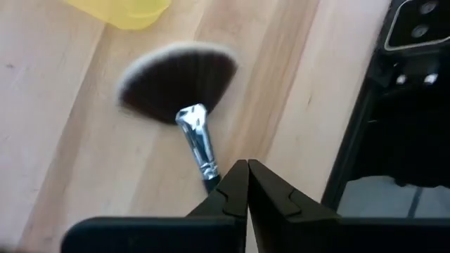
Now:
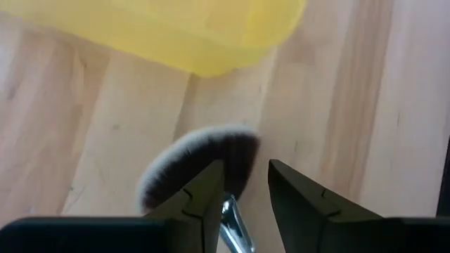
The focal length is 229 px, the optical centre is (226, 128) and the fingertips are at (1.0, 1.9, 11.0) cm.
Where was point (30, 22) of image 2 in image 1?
out of view
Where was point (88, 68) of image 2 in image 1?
out of view
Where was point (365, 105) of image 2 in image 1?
[282, 82]
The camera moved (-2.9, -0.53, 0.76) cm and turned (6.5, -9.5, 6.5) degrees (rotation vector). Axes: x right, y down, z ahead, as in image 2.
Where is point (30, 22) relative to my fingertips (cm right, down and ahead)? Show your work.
Match in image 1: out of view, so can't triangulate
Estimated depth ≈ 11.7 cm
Right of the camera ≈ -10.2 cm
Down from the camera ≈ -5.5 cm
Offset = (right, down, depth) - fingertips = (-10.2, -5.5, 11.7) - (1.0, 1.9, 11.0) = (-11.2, -7.4, 0.7) cm
Between the fingers? no
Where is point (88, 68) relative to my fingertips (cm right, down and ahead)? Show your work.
Match in image 1: out of view, so can't triangulate
Estimated depth ≈ 12.2 cm
Right of the camera ≈ -7.5 cm
Down from the camera ≈ -3.3 cm
Offset = (right, down, depth) - fingertips = (-7.5, -3.3, 12.2) - (1.0, 1.9, 11.0) = (-8.5, -5.2, 1.2) cm
Between the fingers? no
